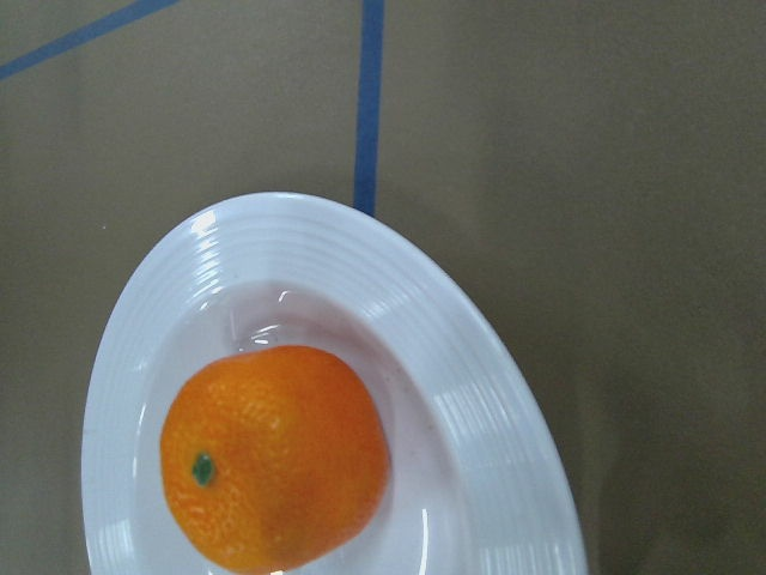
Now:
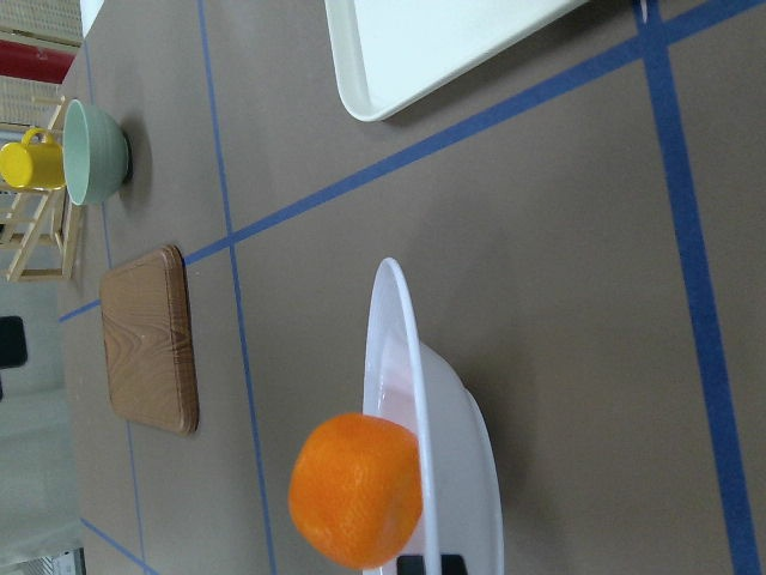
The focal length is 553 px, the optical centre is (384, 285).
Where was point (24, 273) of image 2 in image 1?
out of view
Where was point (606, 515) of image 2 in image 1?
hidden
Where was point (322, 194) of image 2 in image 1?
[61, 41]
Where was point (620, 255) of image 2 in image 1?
[306, 140]
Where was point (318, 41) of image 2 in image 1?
out of view
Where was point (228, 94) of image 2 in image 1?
out of view
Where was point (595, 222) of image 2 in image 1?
[292, 100]
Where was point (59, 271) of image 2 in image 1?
out of view
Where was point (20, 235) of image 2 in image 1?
out of view
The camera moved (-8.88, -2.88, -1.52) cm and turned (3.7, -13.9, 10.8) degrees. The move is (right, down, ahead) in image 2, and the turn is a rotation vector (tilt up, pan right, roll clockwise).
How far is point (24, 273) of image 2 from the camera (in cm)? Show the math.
Same point in image 1: out of view, so can't triangulate
Estimated depth ≈ 96.0 cm
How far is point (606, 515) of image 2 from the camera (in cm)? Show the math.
Same point in image 1: hidden, so can't triangulate
Estimated depth ≈ 25.3 cm
